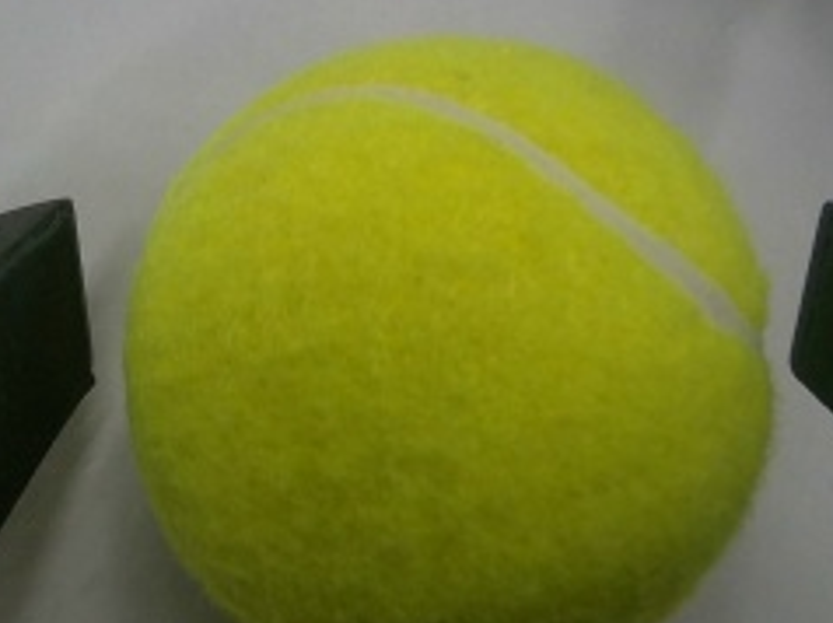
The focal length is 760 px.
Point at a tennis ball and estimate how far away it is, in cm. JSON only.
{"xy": [446, 369], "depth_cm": 5.3}
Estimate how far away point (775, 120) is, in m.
0.159
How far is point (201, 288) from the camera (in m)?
0.061
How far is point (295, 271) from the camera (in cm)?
5.7
